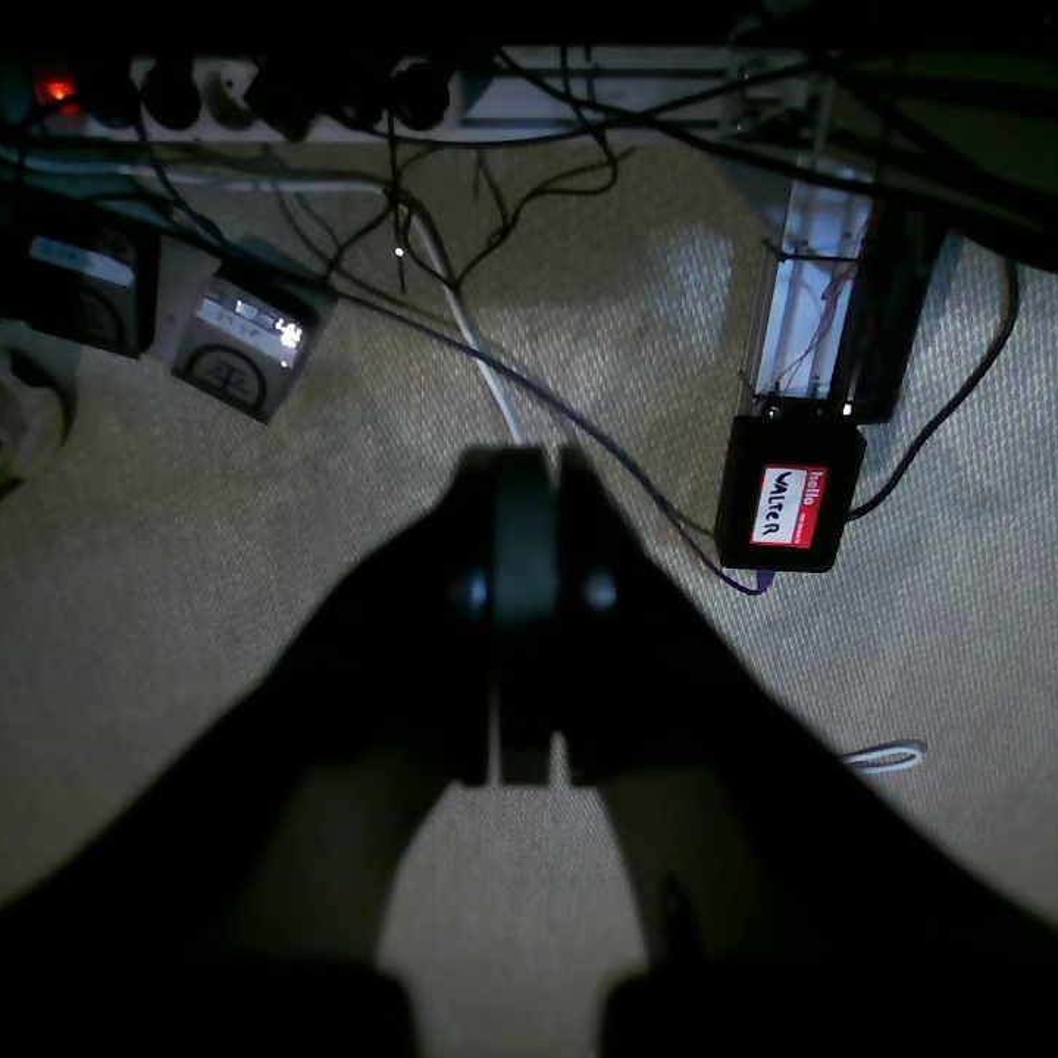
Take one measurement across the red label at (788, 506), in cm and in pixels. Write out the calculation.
Real size ≈ 6.8 cm
Edges: (781, 545), (797, 466)
Size in the image = √((797 - 781)² + (545 - 466)²) = 81 px
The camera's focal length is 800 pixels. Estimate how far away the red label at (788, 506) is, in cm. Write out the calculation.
Depth = focal length · real size / size in the image = 800 · 6.8 / 81 = 67.2 cm
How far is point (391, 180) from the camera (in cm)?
64.0
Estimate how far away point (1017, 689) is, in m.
0.833
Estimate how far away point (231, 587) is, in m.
0.837
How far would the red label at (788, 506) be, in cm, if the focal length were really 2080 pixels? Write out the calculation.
Depth = focal length · real size / size in the image = 2080 · 6.8 / 81 = 174.6 cm
